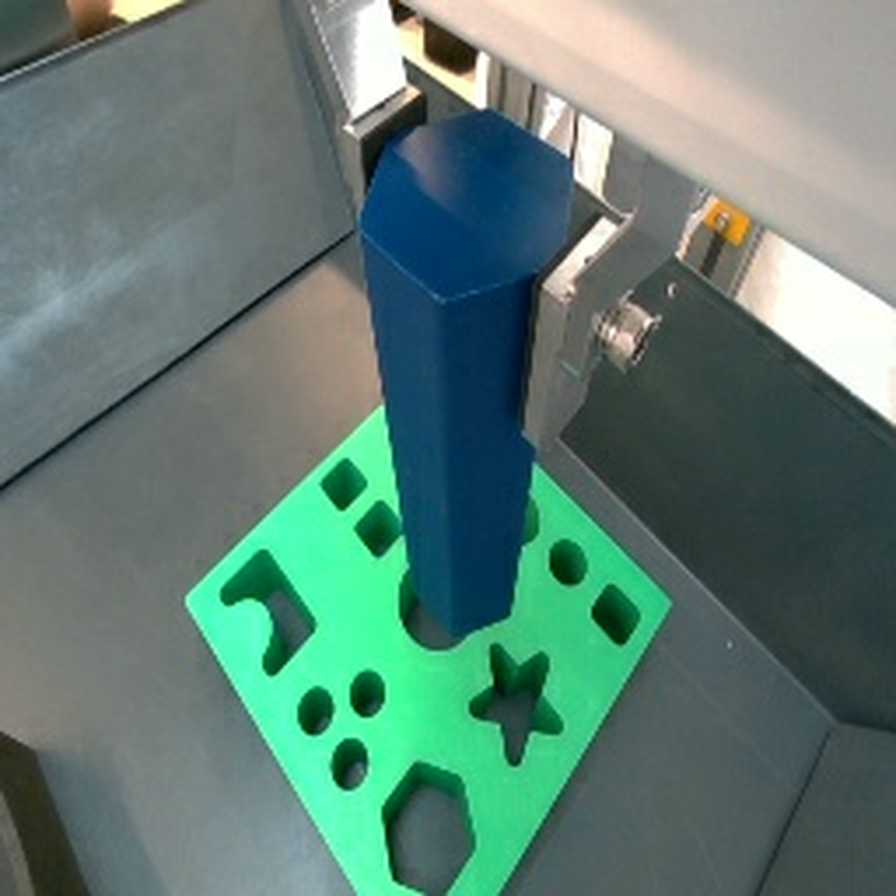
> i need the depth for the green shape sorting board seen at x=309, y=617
36.6cm.
